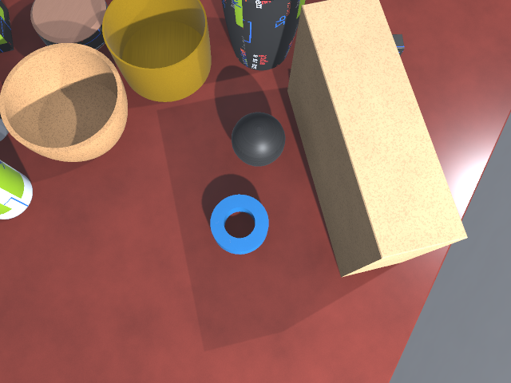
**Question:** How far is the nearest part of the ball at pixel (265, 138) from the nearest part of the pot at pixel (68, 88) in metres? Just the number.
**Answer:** 0.113

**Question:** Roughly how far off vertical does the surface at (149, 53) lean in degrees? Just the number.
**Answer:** 90

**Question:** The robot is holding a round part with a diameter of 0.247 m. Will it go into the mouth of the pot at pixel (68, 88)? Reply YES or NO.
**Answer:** NO

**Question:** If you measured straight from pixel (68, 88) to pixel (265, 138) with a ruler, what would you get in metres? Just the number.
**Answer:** 0.241

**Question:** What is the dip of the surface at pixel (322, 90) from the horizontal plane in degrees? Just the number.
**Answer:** 90

